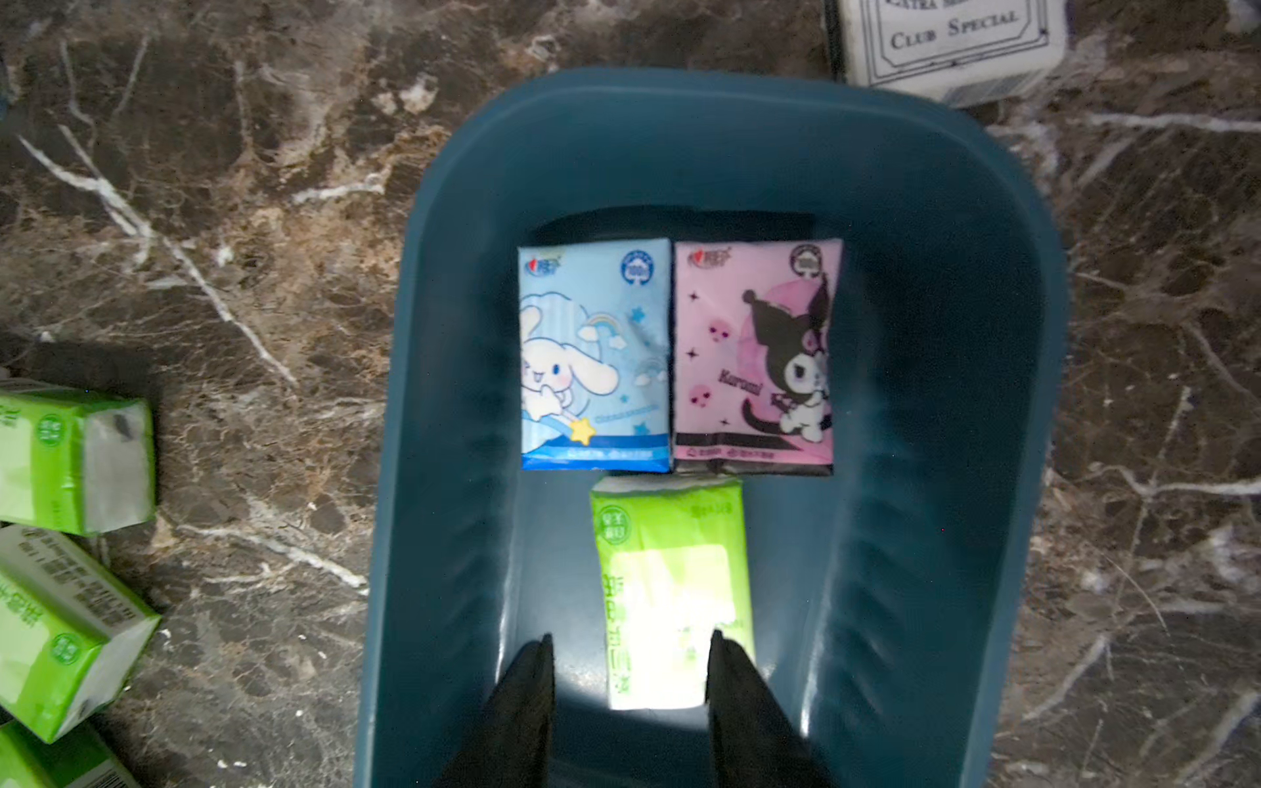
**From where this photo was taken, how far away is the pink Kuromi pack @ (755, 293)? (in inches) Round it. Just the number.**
6

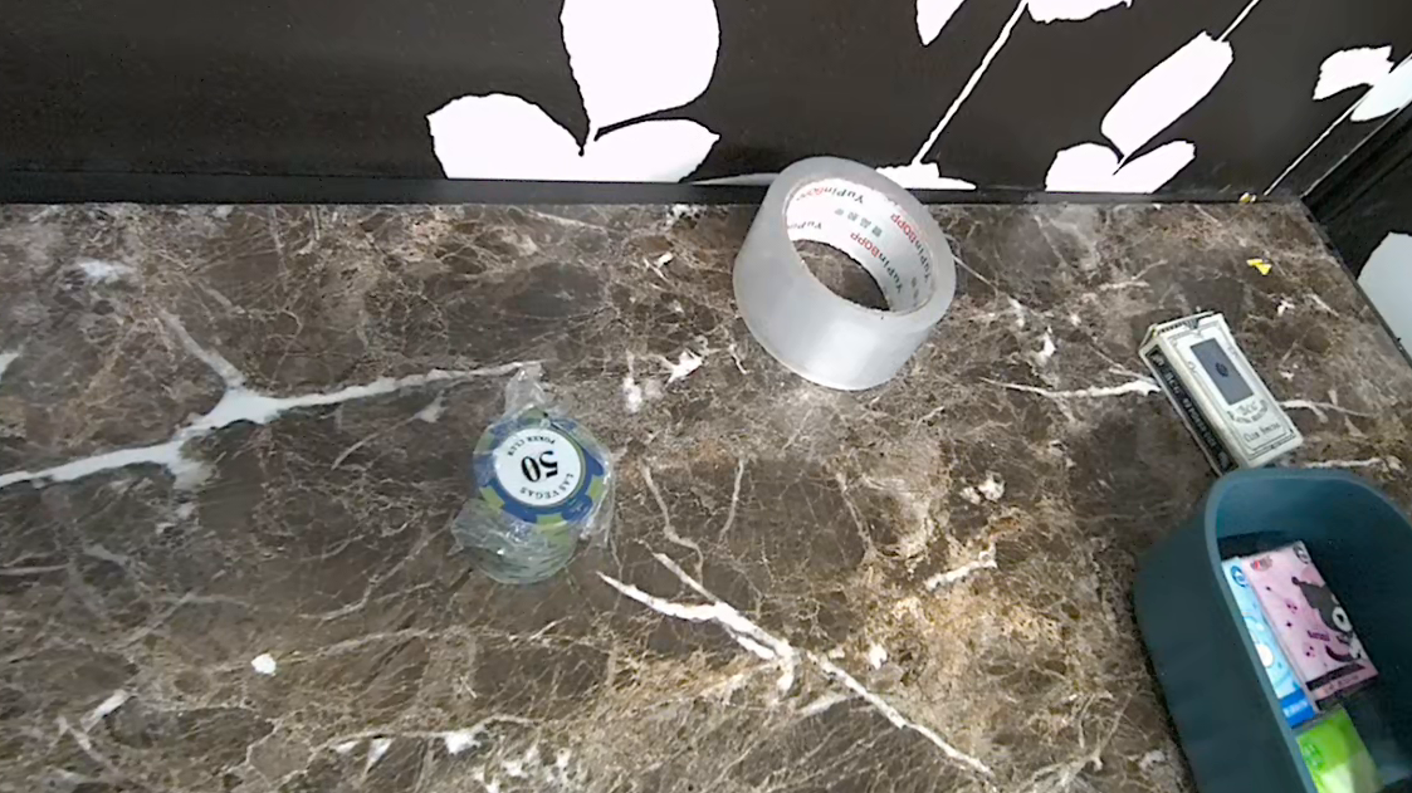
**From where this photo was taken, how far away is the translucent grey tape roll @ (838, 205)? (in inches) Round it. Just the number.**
17

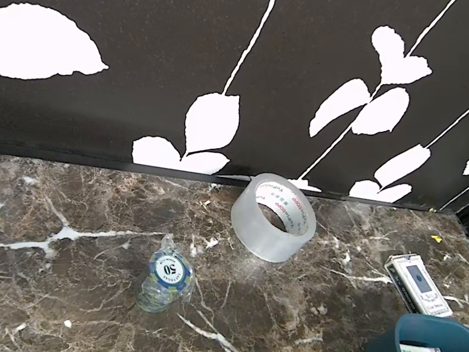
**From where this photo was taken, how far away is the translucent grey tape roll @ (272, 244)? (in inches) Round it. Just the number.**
17

